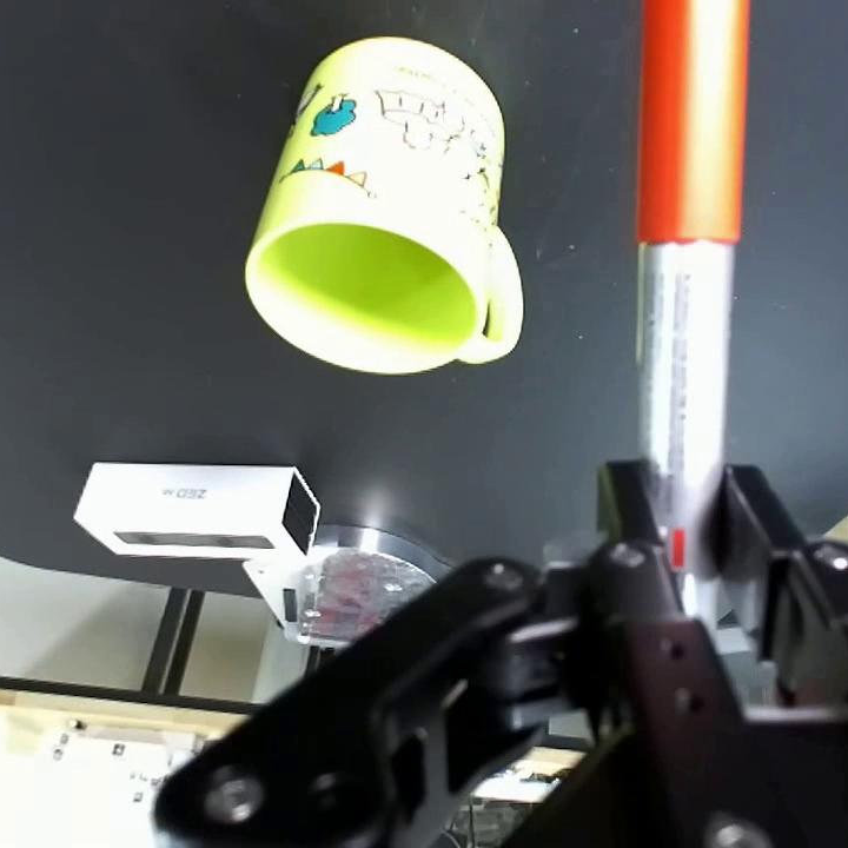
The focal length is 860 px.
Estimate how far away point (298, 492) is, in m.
0.635
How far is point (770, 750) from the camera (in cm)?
9.1
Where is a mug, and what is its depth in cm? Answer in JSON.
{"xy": [379, 260], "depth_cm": 36.0}
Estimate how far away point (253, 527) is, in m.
0.606
